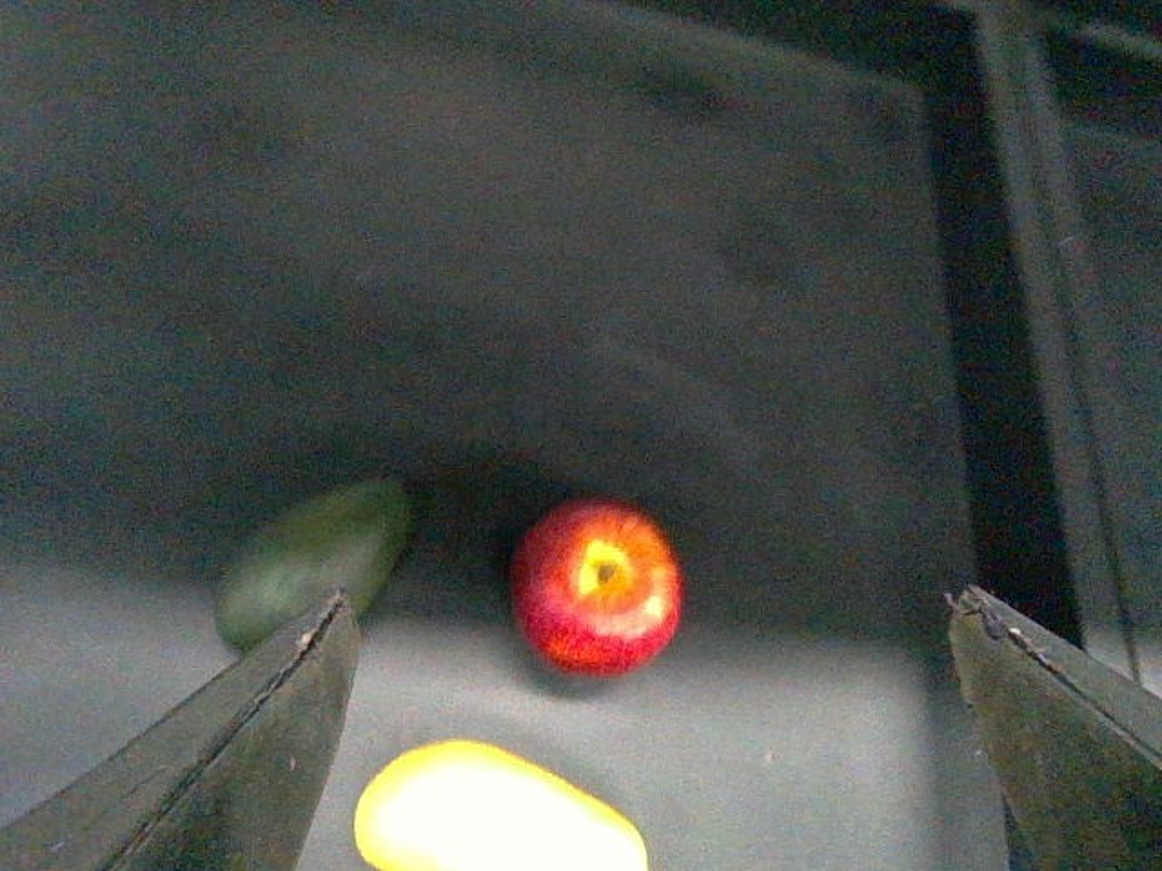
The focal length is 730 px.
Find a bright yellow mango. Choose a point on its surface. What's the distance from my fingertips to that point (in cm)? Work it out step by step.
Where the fingertips would meet: pixel (639, 605), depth ≈ 10.0 cm
Bright yellow mango: pixel (458, 806), depth ≈ 29.4 cm
Ahead = object depth - fingertip depth = 29.4 - 10.0 = 19.4 cm
Right of the fingertips ≈ -5.9 cm
Down from the fingertips ≈ 12.6 cm
Distance = √(ahead² + right² + down²) = √(19.4² + (-5.9)² + 12.6²) = 23.9 cm
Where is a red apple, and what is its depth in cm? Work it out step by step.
Pixel: (594, 567)
Edge pixels: (596, 499), (596, 674)
Span in the image = 674 - 499 = 175 px
Real span ≈ 8.2 cm
Distance = focal length · real span / span in the image = 730 · 8.2 / 175 = 34.2 cm
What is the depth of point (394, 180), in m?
0.486
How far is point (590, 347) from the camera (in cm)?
46.7
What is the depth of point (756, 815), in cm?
36.8
